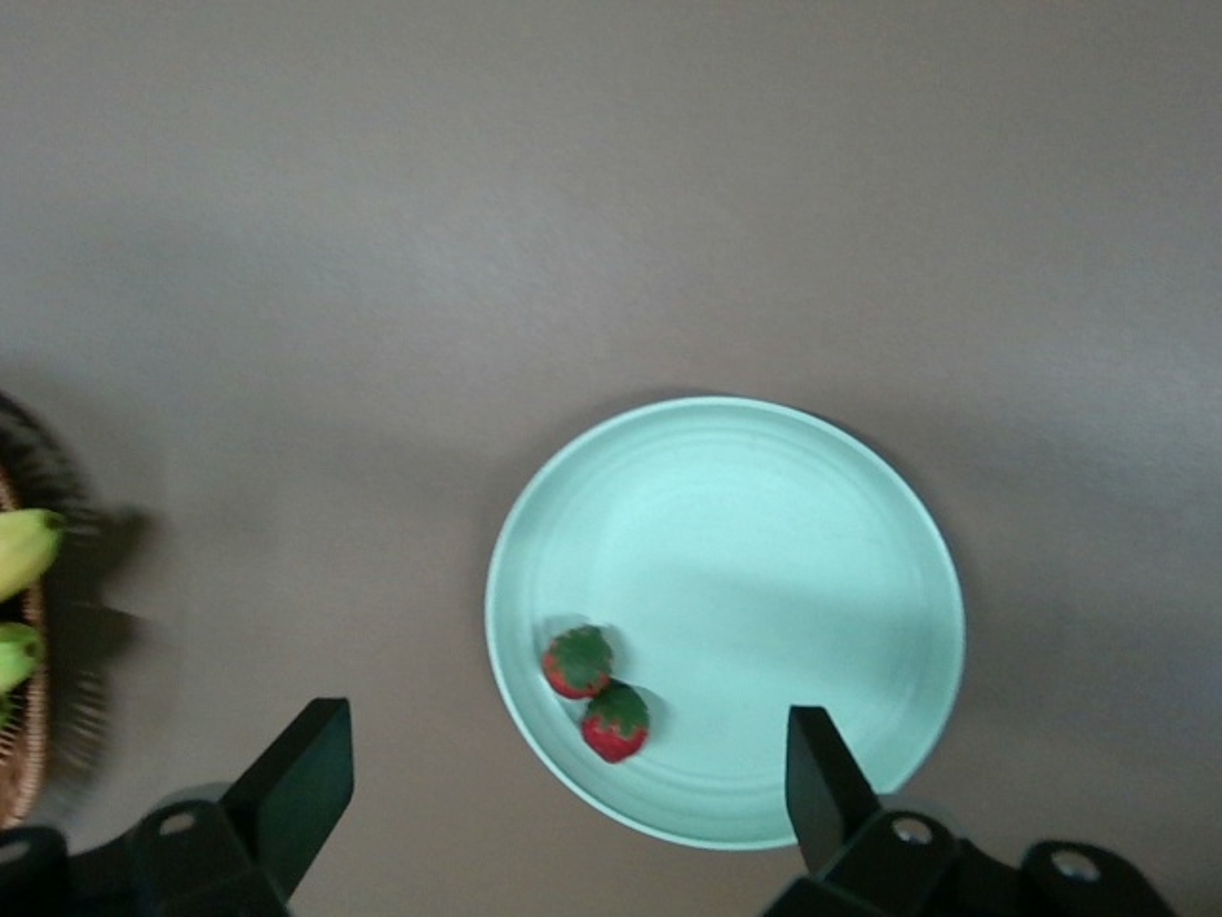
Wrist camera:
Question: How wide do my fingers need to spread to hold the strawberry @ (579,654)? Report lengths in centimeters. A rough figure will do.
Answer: 3 centimeters

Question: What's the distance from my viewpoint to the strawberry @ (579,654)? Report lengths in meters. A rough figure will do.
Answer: 0.32 meters

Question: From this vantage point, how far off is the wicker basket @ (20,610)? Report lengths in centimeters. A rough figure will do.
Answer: 37 centimeters

